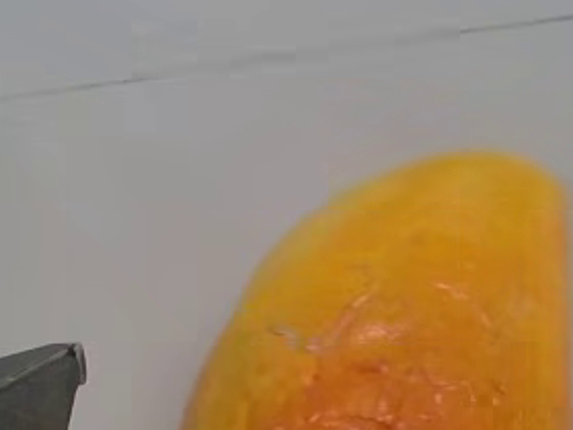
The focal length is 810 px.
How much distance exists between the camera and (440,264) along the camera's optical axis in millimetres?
114

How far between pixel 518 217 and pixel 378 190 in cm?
2.3

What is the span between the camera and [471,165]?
139mm

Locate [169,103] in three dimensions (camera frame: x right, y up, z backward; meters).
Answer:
(-0.030, 0.028, -0.216)

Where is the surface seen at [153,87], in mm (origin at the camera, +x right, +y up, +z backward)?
(-35, 33, -220)

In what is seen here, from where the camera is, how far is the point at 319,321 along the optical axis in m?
0.108

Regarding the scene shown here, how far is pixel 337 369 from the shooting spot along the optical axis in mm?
101

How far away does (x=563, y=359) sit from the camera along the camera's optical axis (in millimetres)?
119

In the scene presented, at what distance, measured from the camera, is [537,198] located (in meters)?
0.136

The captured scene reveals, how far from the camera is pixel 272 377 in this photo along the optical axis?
0.103 metres

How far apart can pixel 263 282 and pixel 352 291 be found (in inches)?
0.70

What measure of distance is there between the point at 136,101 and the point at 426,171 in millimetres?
104

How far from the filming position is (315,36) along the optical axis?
0.737 ft

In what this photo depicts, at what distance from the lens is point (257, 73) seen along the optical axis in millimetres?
219

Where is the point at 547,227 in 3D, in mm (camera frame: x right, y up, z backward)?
(43, -2, -133)

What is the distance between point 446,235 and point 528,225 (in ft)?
0.057
